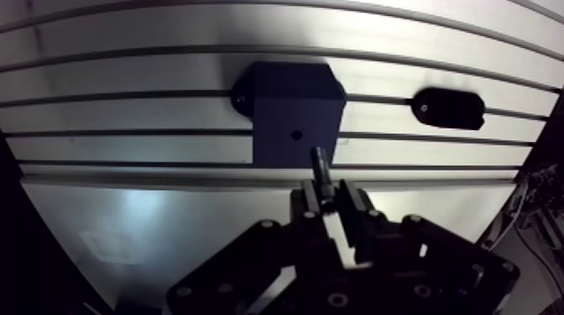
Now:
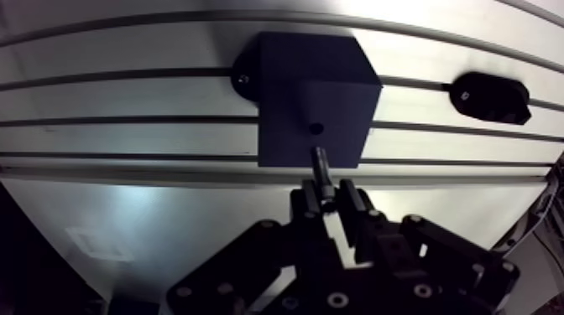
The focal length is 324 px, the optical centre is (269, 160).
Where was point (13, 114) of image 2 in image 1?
[40, 126]
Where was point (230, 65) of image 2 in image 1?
[230, 88]
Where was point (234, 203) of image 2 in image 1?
[232, 206]
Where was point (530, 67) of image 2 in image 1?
[483, 80]
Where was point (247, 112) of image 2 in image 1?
[243, 126]
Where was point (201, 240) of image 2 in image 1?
[202, 242]
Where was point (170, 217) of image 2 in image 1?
[176, 219]
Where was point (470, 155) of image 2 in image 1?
[437, 160]
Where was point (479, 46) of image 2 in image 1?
[435, 65]
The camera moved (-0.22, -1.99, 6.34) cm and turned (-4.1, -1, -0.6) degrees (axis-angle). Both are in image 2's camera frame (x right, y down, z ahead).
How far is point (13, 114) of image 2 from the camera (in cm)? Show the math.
In image 1: (40, 126)
Lens distortion: too large to triangulate
Depth: about 27.0 cm
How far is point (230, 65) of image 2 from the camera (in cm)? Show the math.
In image 1: (230, 88)
Lens distortion: small
With the camera's turn undone = (230, 88) rotated by (4.1, 1, 0.6) degrees = (236, 63)
Disparity in x = 236 - 230 = 6 px, too small to triangulate
Depth: about 24.9 cm
